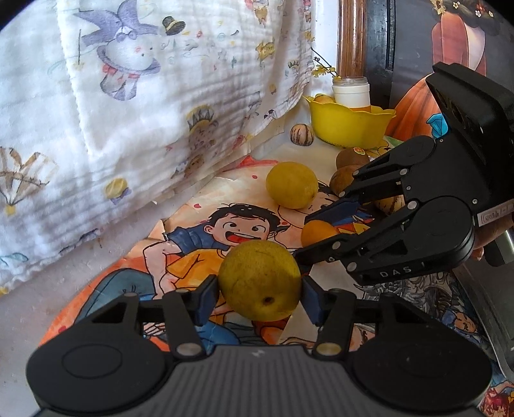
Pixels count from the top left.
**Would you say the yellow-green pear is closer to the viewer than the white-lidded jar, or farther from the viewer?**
closer

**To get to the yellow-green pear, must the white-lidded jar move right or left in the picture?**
left

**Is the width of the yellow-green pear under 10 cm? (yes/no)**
Yes

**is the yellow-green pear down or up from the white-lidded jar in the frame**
down

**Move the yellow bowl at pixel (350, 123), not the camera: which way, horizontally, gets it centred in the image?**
left

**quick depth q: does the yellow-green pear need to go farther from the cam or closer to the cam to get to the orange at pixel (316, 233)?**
farther

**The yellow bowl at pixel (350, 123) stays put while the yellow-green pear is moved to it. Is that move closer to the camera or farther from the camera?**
farther

